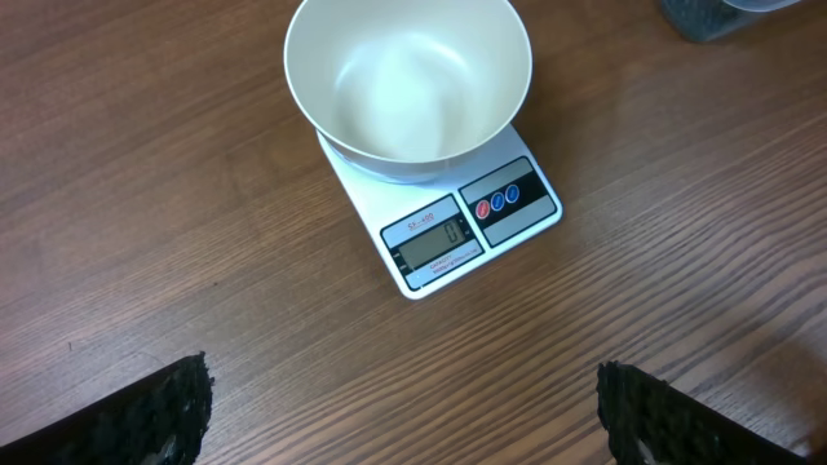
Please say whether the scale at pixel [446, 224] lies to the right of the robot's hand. yes
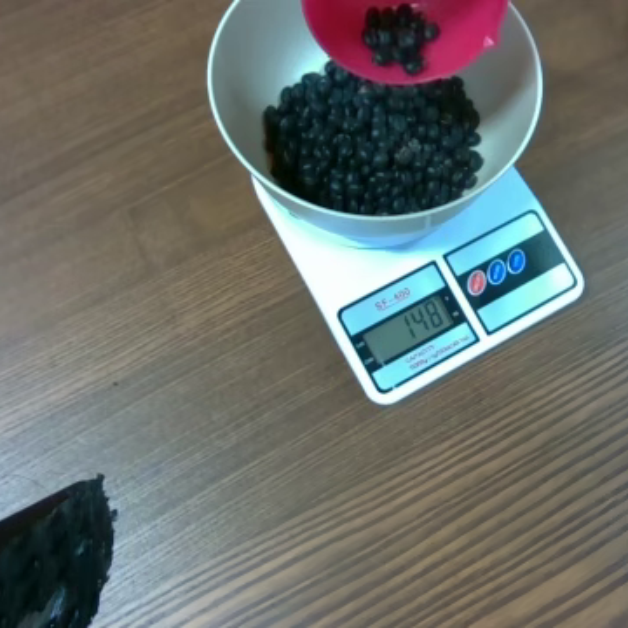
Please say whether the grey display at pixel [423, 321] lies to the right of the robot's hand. yes
